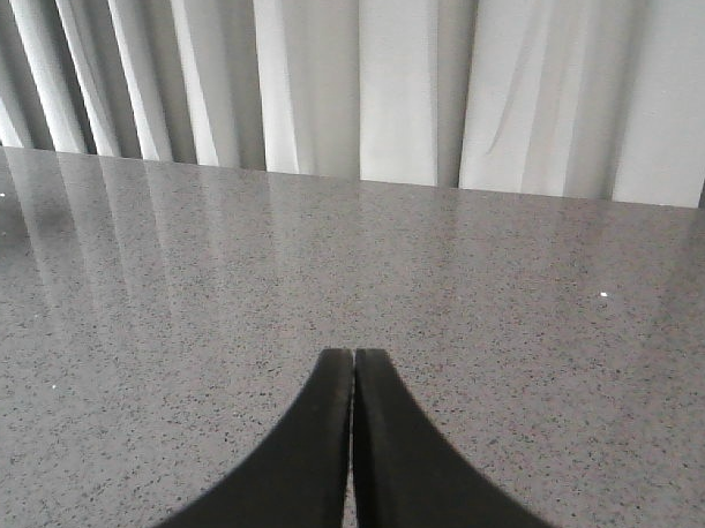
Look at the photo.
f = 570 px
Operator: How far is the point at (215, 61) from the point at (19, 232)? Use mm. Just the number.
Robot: 318
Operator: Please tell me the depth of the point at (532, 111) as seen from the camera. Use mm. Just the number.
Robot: 658
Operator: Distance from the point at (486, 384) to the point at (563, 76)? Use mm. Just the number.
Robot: 396
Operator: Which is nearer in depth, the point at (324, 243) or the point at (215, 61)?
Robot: point at (324, 243)
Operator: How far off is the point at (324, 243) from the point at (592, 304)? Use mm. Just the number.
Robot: 274
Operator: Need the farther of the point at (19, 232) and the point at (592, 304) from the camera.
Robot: point at (19, 232)
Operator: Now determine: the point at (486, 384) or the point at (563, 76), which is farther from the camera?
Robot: point at (563, 76)
